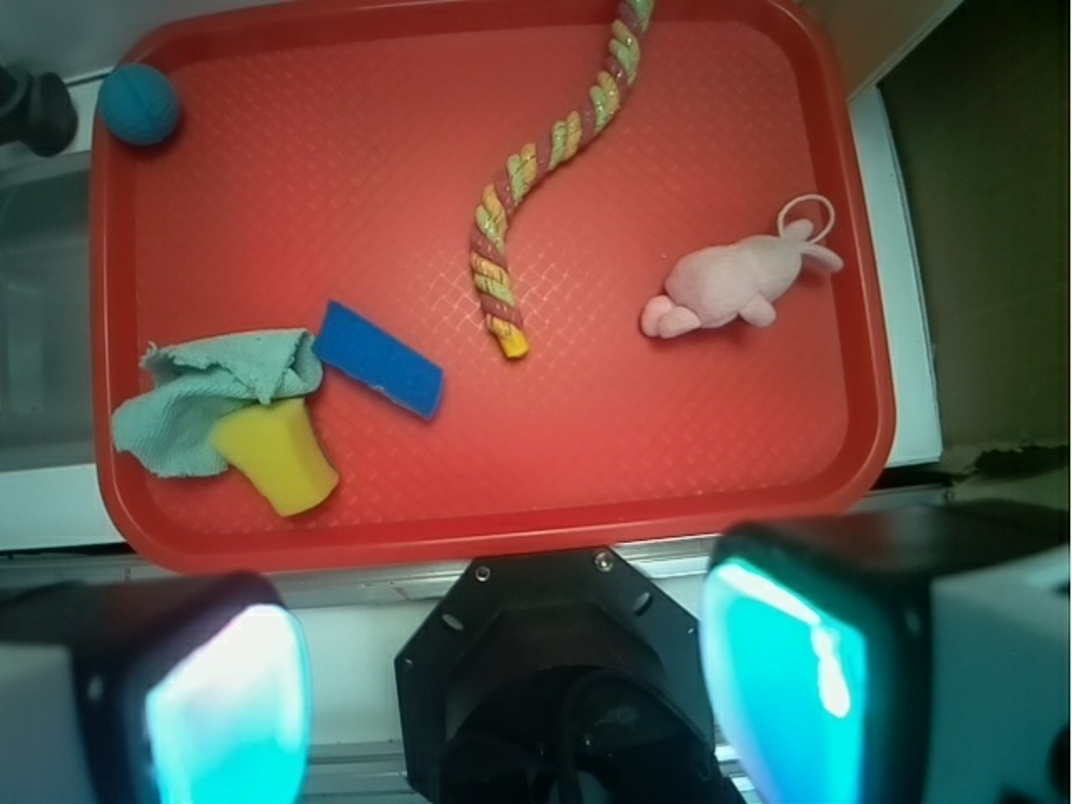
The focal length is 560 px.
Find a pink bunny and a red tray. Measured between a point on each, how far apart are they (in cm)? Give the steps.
Pink bunny: pixel (729, 285), depth ~ 28.9 cm
Red tray: pixel (670, 436), depth ~ 31.3 cm
Gap across the image ~ 8.5 cm
Depth gap = 31.3 - 28.9 = 2.4 cm
Total distance = sqrt(gap across the image**2 + depth gap**2) = sqrt(8.5**2 + 2.4**2) = 8.8 cm
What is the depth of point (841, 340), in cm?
31.6
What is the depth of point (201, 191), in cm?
31.9
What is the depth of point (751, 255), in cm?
29.3
